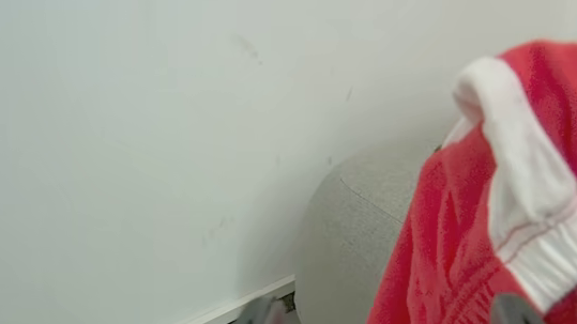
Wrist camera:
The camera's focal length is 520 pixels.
Q1. Is the gap between the camera and the point at [89, 154] smaller than 42 inches?
a) No b) Yes
A1. b

Q2. the camera and the point at [116, 293] less than 12 inches apart?
a) Yes b) No
A2. b

Q3. Along the viewing direction, how far away is the point at [344, 276]?
a) 69.7 inches b) 22.9 inches c) 33.2 inches d) 48.1 inches
A3. b

Q4. The point at [86, 79] is how far from the camera?
a) 21.8 inches b) 39.9 inches c) 6.5 inches d) 11.9 inches
A4. a

